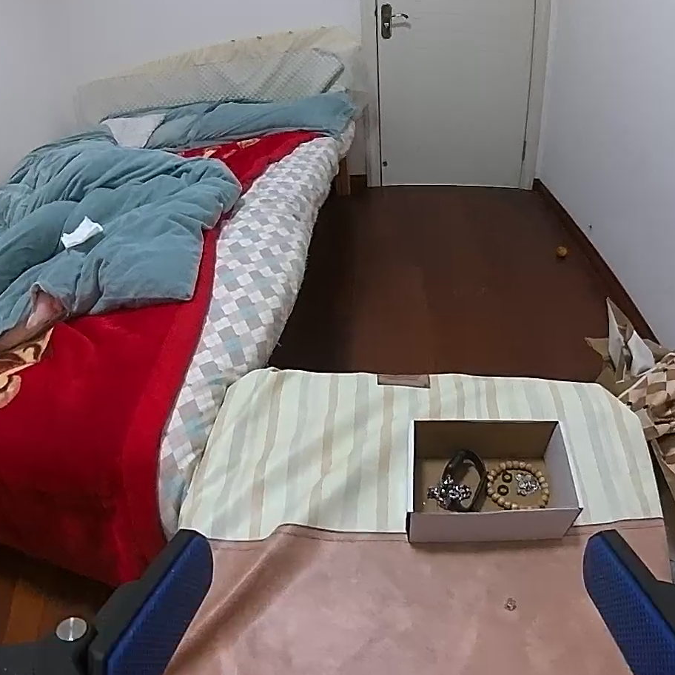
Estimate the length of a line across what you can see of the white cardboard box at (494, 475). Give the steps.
Actual size ≈ 13.9 cm
Edges: (494, 420), (494, 542)
Size in pixels = 542 − 420 = 122 px
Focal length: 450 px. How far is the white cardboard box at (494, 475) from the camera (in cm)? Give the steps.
Distance from the camera = focal length × actual size / size in pixels = 450 × 13.9 / 122 = 51.3 cm
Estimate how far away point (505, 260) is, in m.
1.765
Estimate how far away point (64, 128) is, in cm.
172.0
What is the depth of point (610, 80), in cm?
125.9
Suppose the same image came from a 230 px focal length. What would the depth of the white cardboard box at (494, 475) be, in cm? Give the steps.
Distance from the camera = focal length × actual size / size in pixels = 230 × 13.9 / 122 = 26.2 cm
